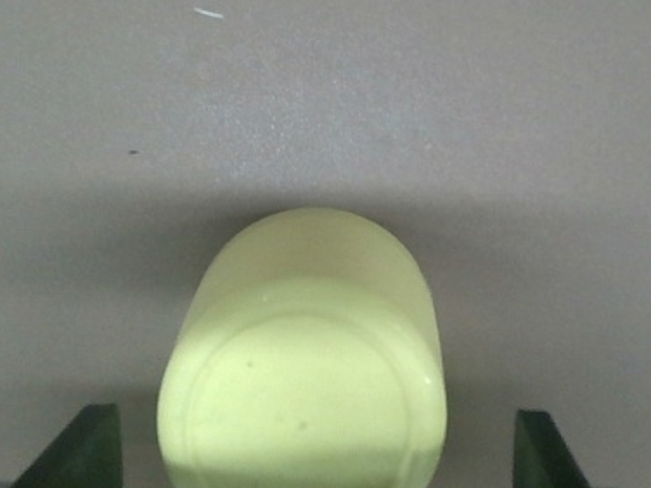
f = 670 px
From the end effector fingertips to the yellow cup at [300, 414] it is 42 millimeters.
